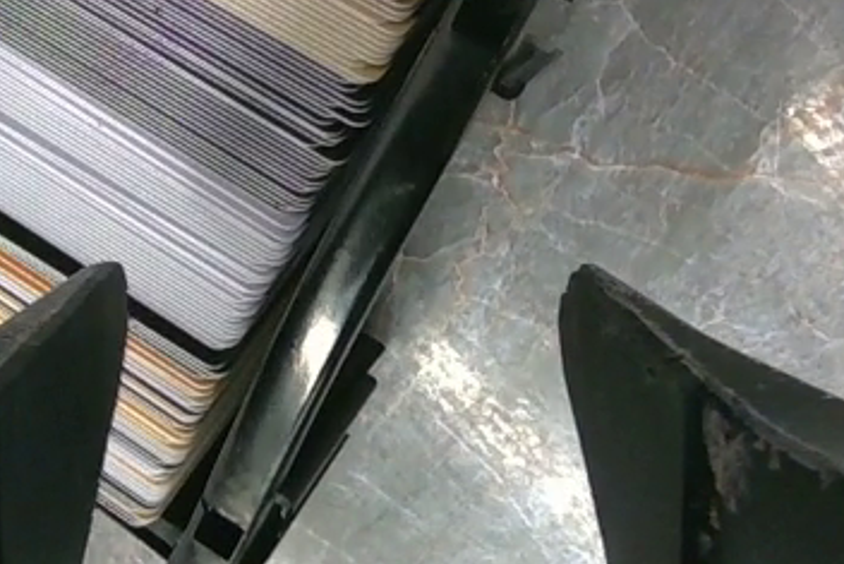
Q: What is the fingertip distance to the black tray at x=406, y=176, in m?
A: roughly 0.026 m
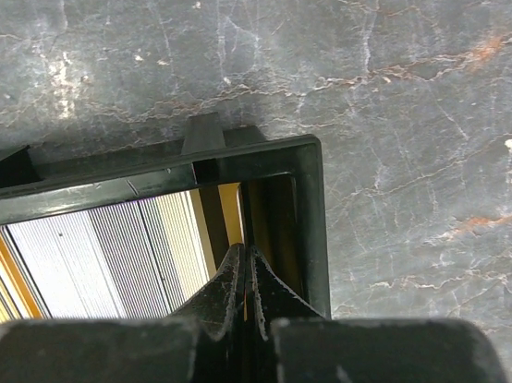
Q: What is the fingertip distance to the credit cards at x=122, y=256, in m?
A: roughly 0.050 m
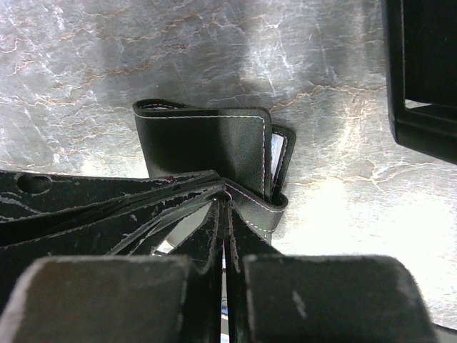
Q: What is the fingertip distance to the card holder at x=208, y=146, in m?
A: roughly 0.033 m
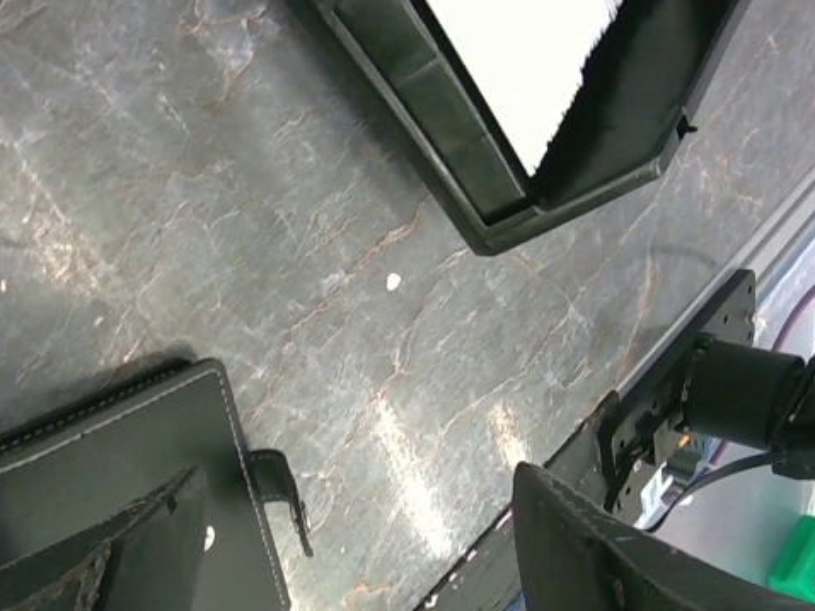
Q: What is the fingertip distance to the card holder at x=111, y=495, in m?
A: roughly 0.078 m
